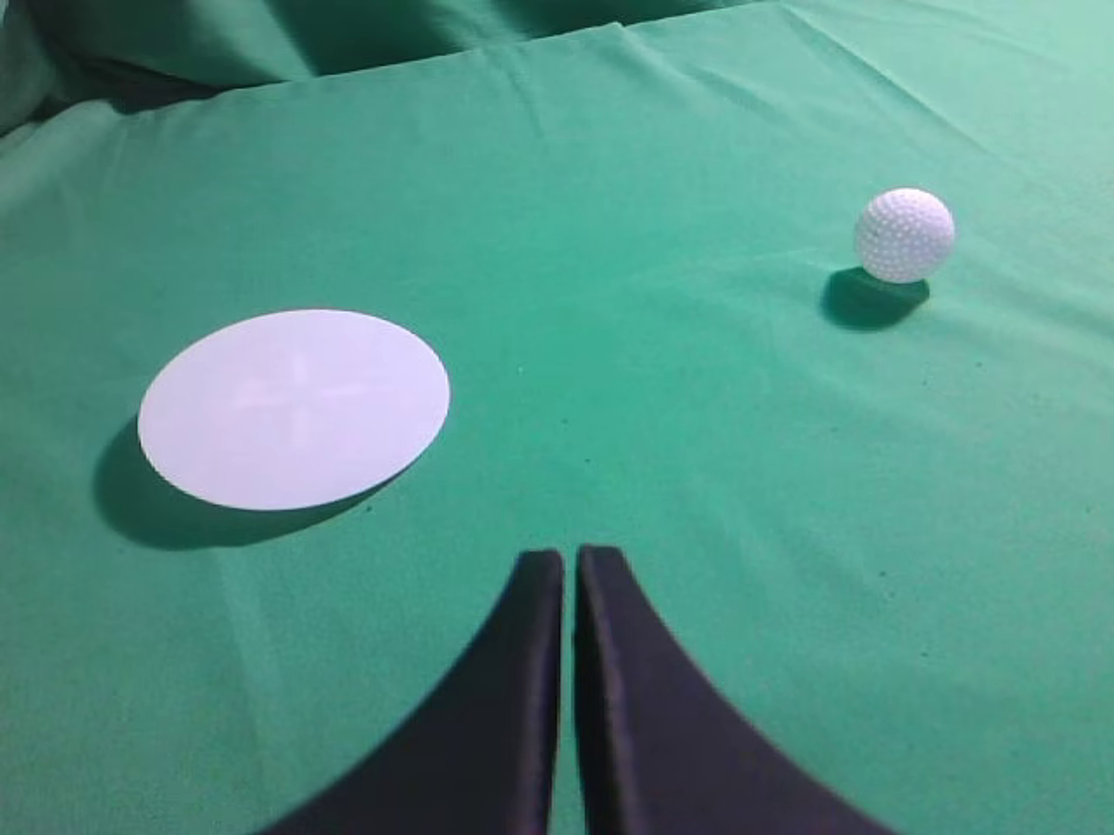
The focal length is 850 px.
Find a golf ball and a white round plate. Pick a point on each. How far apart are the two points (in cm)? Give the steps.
Golf ball: at (904, 235), depth ~ 35.2 cm
White round plate: at (293, 409), depth ~ 34.0 cm
Difference across the image ~ 25.6 cm
Depth difference = 35.2 - 34.0 = 1.2 cm
Straight-line distance = sqrt(difference across the image**2 + depth difference**2) = sqrt(25.6**2 + 1.2**2) = 25.6 cm
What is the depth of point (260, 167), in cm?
53.1
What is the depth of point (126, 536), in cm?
30.6
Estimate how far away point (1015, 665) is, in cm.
23.7
